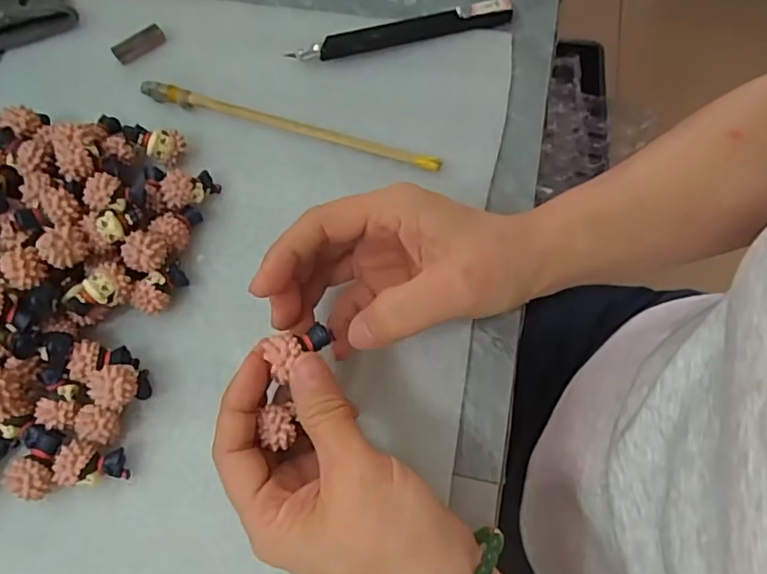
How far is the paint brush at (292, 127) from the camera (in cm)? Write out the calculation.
Opposite edges: (140, 87), (442, 164)
Physical size across the view ≈ 18.1 cm
Size in pixels = √((442 − 140)² + (164 − 87)²) = 312 px
Focal length ≈ 580 px
Depth = focal length × physical size ÷ size in pixels = 580 × 18.1 ÷ 312 = 33.6 cm
